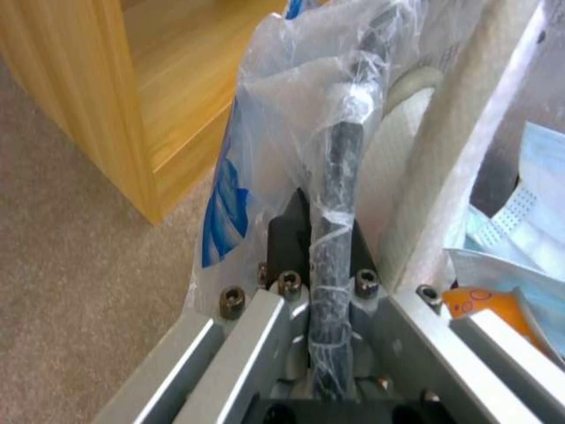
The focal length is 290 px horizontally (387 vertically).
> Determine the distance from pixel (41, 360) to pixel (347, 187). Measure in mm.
Close to 457 mm.
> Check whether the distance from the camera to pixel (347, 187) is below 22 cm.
Yes.
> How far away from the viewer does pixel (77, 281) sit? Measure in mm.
About 420 mm.
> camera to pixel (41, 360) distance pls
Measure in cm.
It's about 36.9 cm away.
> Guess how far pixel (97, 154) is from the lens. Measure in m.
0.478 m.
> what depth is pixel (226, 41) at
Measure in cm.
Estimated at 61.5 cm.
